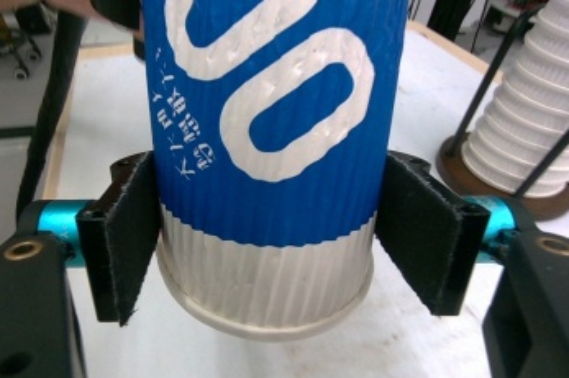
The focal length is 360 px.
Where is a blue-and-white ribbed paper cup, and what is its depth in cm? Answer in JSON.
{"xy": [273, 69], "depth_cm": 7.1}
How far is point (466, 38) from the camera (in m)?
1.844
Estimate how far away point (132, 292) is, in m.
0.088
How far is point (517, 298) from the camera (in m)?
0.064
